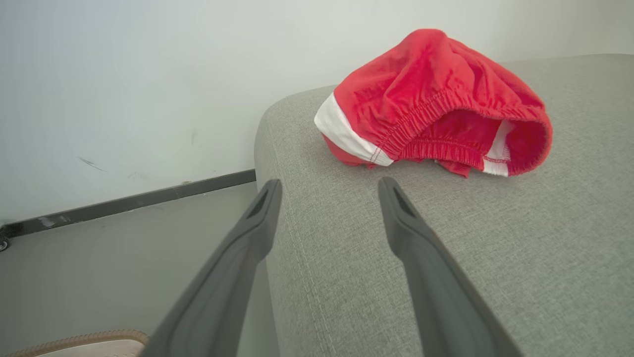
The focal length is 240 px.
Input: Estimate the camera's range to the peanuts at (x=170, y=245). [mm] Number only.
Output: not in the image
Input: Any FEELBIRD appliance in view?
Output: nope
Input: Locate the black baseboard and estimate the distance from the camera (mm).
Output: (x=149, y=198), 734 mm
